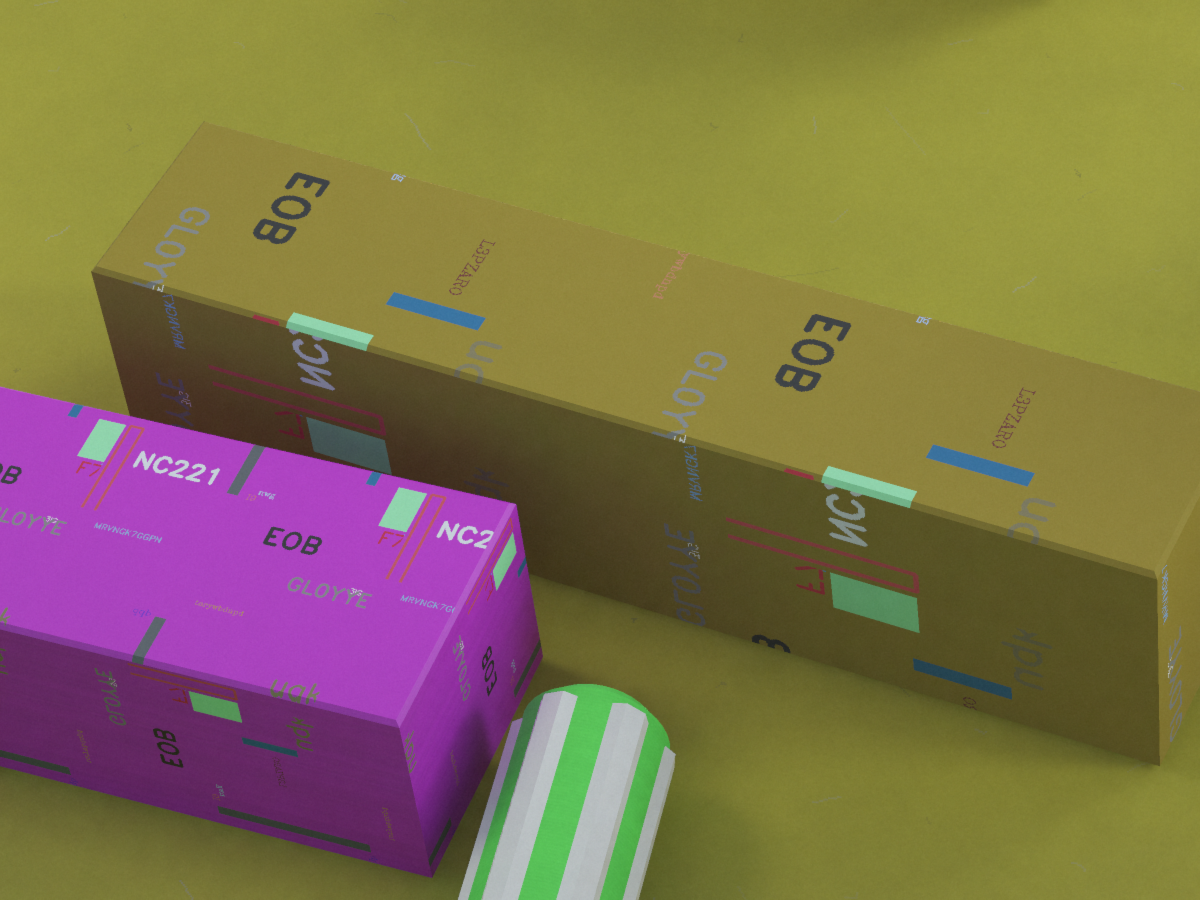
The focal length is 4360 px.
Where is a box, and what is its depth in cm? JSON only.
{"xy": [689, 430], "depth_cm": 68.8}
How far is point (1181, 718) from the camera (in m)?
0.697
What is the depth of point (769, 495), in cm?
68.8
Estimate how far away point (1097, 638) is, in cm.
67.6
